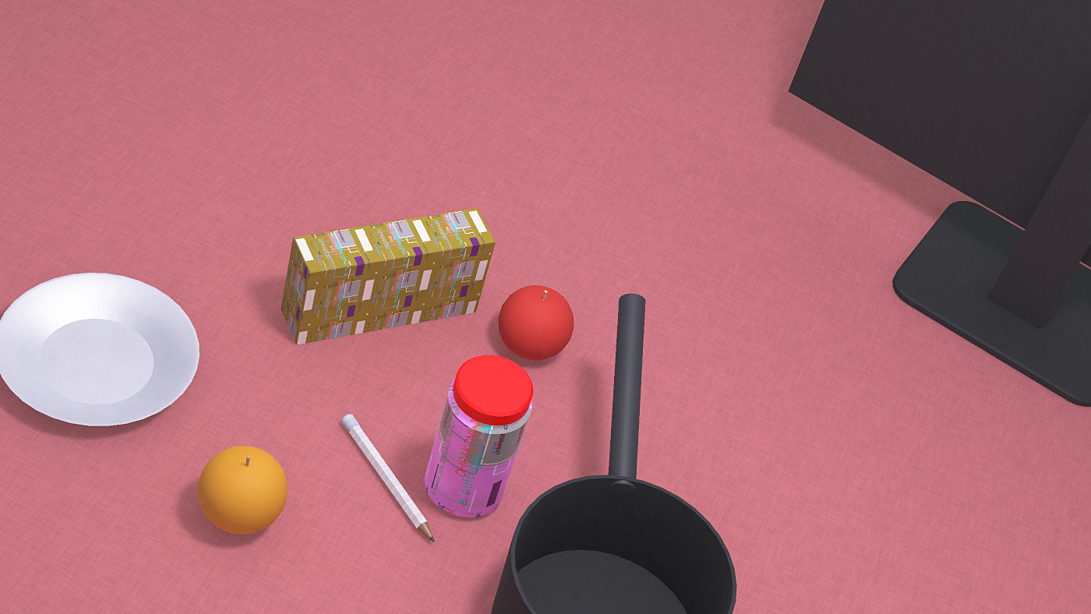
Query: How far is the box seen at (386, 275) from where the picture was taken?
A. 1.6 m
B. 0.2 m
C. 0.8 m
D. 0.4 m
Result: A
Query: How far does the camera sit from the jar seen at (478, 435)?
A. 6.8 m
B. 1.5 m
C. 4.1 m
D. 2.5 m
Result: B
Query: How far does the plate seen at (97, 349) lie from the point of view of this shot?
A. 3.3 m
B. 1.6 m
C. 0.8 m
Result: B
